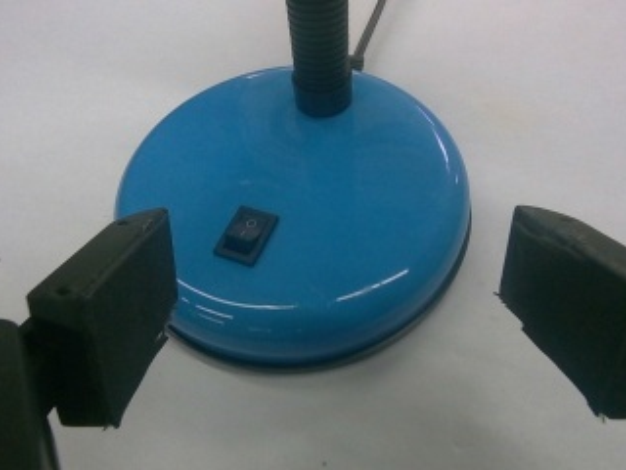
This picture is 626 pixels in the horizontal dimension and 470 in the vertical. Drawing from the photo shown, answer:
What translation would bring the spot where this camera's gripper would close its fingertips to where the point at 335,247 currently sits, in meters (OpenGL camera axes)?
(0.000, 0.002, -0.029)

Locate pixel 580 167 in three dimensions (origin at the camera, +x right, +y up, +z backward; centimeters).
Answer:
(11.6, 2.9, -18.6)

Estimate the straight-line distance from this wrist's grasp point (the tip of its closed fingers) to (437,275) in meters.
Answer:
0.045

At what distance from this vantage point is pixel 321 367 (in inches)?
5.63

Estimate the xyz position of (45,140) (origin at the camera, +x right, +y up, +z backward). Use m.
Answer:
(-0.137, 0.049, -0.215)

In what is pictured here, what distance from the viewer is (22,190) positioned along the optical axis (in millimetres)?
196

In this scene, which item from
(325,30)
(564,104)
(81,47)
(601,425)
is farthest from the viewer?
(81,47)

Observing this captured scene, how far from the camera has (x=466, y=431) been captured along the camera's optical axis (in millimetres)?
130

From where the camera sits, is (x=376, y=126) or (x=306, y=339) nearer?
(x=306, y=339)

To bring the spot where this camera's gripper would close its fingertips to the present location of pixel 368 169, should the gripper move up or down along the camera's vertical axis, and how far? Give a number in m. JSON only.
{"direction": "up", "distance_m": 0.031}

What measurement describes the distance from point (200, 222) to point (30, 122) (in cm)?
14.6

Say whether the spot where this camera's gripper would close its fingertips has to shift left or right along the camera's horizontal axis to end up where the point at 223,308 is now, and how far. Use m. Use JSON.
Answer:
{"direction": "left", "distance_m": 0.035}

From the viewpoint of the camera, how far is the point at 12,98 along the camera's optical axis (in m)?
0.237

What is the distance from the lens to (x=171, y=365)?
0.146m

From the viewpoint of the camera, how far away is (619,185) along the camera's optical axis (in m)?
0.179

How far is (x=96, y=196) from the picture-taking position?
0.192 metres

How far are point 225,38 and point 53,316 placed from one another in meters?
0.235

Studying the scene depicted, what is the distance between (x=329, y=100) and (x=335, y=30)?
27 mm

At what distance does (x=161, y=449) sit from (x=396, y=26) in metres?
0.246

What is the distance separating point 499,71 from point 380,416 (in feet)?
0.613

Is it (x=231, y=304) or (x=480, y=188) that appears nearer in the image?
(x=231, y=304)

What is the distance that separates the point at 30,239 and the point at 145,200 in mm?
66

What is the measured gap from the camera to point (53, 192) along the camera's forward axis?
0.639 feet

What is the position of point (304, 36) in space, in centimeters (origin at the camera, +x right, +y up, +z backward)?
(-0.3, 7.1, -15.2)

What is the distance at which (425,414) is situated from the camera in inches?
5.24

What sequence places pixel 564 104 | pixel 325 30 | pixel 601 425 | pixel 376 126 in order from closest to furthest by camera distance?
pixel 601 425, pixel 325 30, pixel 376 126, pixel 564 104
